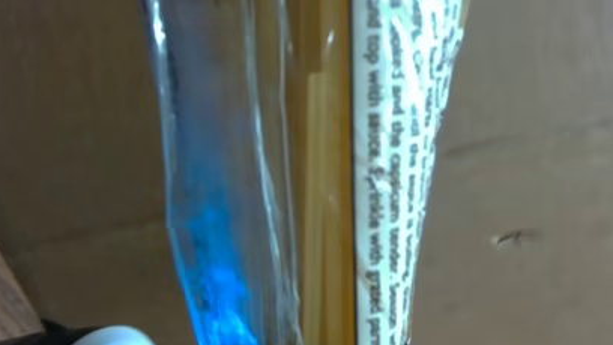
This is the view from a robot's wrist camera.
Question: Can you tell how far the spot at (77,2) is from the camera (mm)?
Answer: around 193 mm

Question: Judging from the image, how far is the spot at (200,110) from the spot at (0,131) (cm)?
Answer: around 19.4 cm

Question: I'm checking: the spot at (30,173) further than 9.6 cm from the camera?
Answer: yes

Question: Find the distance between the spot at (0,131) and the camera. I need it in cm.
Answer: around 21.5 cm

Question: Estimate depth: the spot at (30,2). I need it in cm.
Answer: around 19.5 cm

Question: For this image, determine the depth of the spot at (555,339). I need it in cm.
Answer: around 23.2 cm

